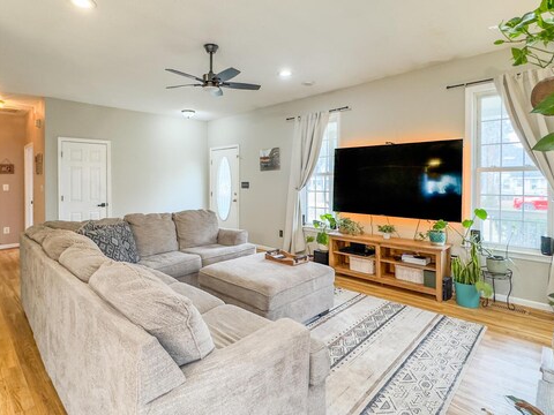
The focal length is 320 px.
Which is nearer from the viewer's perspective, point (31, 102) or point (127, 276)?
point (127, 276)

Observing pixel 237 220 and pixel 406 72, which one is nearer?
pixel 406 72

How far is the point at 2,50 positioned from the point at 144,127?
9.49 feet

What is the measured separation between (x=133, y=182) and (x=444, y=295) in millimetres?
5228

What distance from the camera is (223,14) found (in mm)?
2666

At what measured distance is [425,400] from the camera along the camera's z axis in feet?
6.43

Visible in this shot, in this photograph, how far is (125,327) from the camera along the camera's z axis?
3.57 feet

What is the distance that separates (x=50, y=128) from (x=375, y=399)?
221 inches

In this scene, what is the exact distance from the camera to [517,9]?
2.76 m

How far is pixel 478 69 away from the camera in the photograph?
3.64 meters

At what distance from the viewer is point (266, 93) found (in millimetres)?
4972

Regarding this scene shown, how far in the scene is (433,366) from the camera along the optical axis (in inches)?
91.6

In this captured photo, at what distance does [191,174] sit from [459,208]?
16.3 ft

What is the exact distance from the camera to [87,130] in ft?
17.3

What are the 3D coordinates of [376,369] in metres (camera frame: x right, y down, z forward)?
(0.67, 1.10, 2.25)

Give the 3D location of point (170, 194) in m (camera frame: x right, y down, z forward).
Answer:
(-2.19, -0.27, 6.44)

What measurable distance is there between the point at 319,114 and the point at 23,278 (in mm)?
4189

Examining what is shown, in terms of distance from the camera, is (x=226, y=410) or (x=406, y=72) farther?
(x=406, y=72)

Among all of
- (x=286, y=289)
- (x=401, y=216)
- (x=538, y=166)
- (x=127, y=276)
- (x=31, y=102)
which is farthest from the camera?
(x=31, y=102)

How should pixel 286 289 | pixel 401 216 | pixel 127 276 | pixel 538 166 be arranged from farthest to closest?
pixel 401 216 → pixel 538 166 → pixel 286 289 → pixel 127 276

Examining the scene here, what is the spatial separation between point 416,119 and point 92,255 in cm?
387

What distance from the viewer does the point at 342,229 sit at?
4487mm

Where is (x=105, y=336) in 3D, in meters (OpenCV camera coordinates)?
(-0.64, 0.48, 1.16)
